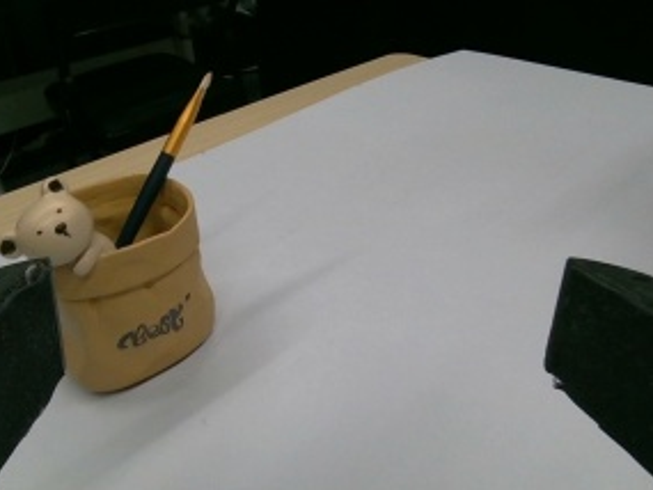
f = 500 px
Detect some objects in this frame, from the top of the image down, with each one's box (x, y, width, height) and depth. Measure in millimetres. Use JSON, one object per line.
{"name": "black and orange pen", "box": [115, 73, 96, 177], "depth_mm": 236}
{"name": "tan bear pen holder", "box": [55, 174, 160, 218], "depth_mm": 219}

